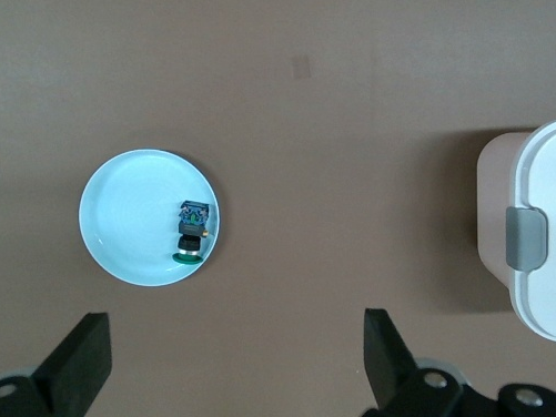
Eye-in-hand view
Advance the TCP 70 cm along its approach direction: would it remain short of the light blue plate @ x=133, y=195? Answer yes or no.
No
What planar move lines the claw up with the white container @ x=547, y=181, no forward motion?
29 cm to the right, 1 cm up
Is the gripper going to be short of the white container even after moving 20 cm in the direction it points? Answer yes or no.
Yes
How much lateral travel brings the tool tip in line with the light blue plate?
17 cm to the left
